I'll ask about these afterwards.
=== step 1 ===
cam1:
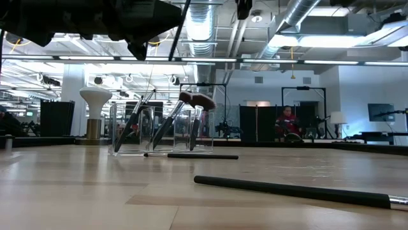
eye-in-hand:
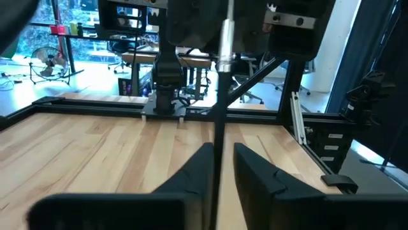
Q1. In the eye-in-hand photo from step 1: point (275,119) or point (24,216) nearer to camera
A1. Point (24,216) is in front.

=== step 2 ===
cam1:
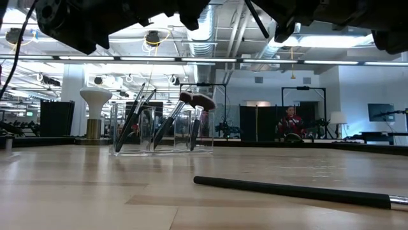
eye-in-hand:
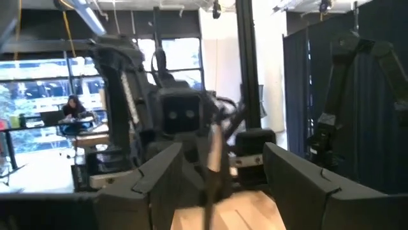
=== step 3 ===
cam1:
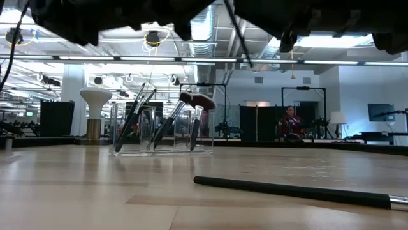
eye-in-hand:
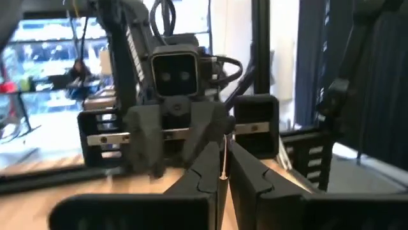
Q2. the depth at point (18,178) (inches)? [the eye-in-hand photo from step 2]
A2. Roughly 116.0 inches from the viewpoint.

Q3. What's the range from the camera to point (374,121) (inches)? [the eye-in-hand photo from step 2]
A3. It's about 72.9 inches away.

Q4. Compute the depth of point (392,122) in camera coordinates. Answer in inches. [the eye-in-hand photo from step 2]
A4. Roughly 67.6 inches from the viewpoint.

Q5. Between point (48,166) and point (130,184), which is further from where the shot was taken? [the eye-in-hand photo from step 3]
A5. Point (48,166) is further away.

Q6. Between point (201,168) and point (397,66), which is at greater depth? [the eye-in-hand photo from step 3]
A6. point (397,66)

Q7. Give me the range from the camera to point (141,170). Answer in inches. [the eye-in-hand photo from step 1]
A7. Roughly 15.5 inches from the viewpoint.

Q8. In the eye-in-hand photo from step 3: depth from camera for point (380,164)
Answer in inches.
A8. Somewhere near 75.7 inches.

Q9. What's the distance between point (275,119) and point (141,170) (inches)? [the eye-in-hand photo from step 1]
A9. About 16.7 inches.

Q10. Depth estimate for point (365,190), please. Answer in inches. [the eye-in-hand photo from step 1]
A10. The camera is 66.0 inches from point (365,190).

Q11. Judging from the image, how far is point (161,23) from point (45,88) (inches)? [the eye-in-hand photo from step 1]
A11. Best guess: 151.4 inches.

